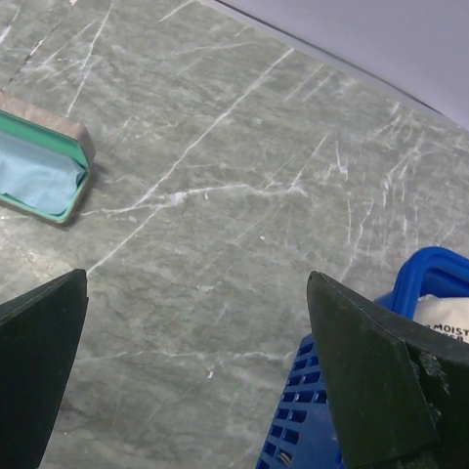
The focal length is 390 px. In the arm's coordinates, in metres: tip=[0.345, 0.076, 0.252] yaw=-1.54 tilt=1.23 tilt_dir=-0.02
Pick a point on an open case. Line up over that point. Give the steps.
Open case: at (2, 157)
Where the gripper would land: (167, 334)
Gap right in the picture ≈ -0.179 m
Gap up in the picture ≈ 0.172 m
Picture right, in the arm's axes = (cos(yaw), sin(yaw)) = (cos(-1.54), sin(-1.54)) = (0.031, -1.000)
Picture up, in the arm's axes = (-sin(yaw), cos(yaw)) = (1.000, 0.031)
Move = gap right × picture right + gap up × picture up = -0.179 × (0.031, -1.000) + 0.172 × (1.000, 0.031) = (0.166, 0.184) m
Goal = tip + move = (0.345, 0.076) + (0.166, 0.184) = (0.511, 0.260) m
Length of the move = √(0.166² + 0.184²) = 0.248 m
Already lined up (within 0.02 m)? 0.248 ≥ 0.02, so no
